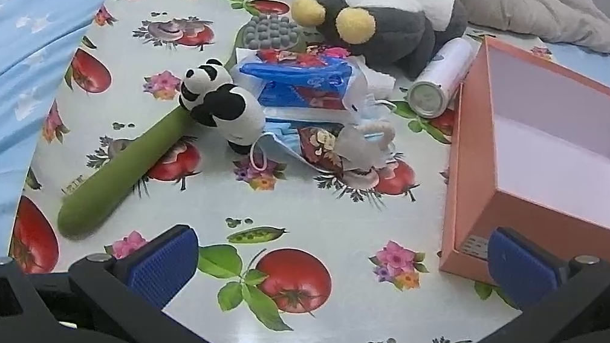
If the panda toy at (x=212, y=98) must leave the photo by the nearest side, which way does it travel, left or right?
left
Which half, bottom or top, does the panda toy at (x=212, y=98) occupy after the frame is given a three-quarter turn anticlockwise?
top
